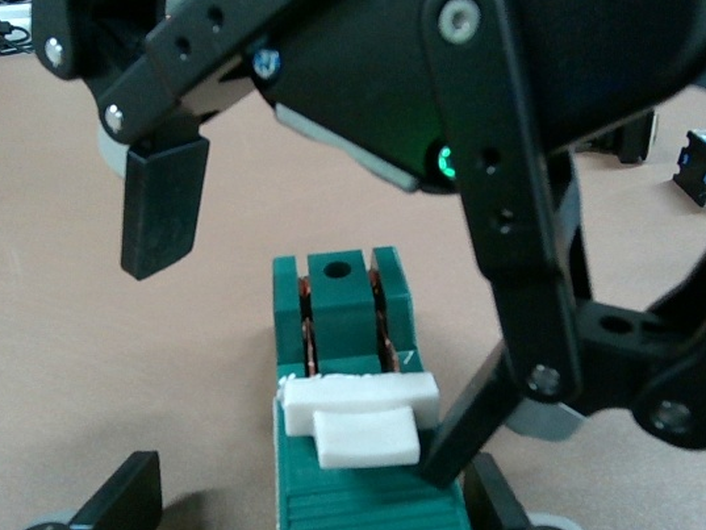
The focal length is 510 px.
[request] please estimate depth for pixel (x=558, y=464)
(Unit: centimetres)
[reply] Roughly 15 centimetres.
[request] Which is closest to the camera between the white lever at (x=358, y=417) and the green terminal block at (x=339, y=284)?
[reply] The white lever sits closer.
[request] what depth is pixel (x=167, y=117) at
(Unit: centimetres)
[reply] The camera is 11 centimetres from pixel (x=167, y=117).
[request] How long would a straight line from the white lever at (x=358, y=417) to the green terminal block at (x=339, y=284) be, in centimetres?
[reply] It's about 5 centimetres.
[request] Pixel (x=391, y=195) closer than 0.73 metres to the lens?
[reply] yes
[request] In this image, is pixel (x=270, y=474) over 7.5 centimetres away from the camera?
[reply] yes
